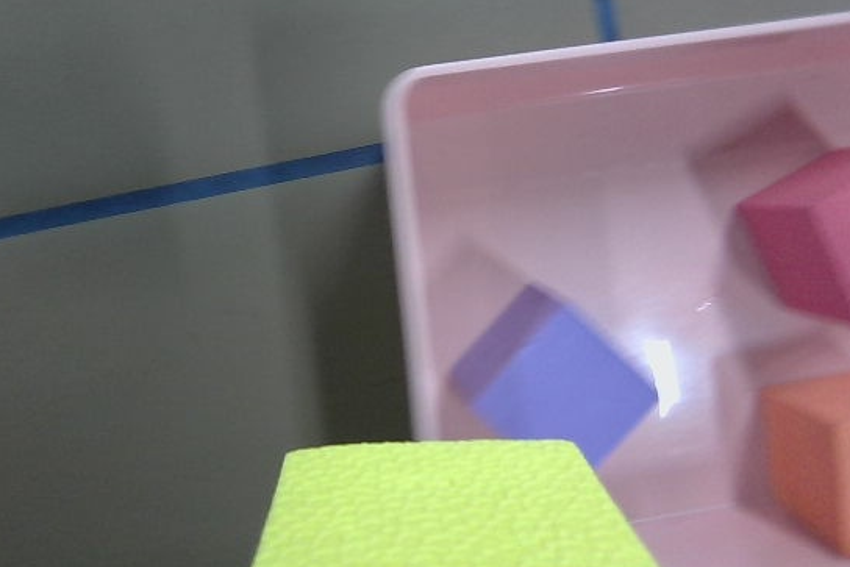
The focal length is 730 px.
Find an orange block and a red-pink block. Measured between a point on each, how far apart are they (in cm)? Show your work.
Orange block: pixel (825, 424), depth ≈ 33.8 cm
Red-pink block: pixel (817, 221), depth ≈ 32.6 cm
Difference across the image ≈ 9.6 cm
Depth difference = 33.8 − 32.6 = 1.2 cm
Distance = √(difference across the image² + depth difference²) = √(9.6² + 1.2²) = 9.7 cm
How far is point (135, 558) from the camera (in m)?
0.364
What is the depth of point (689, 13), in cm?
37.6
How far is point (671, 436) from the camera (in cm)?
38.1
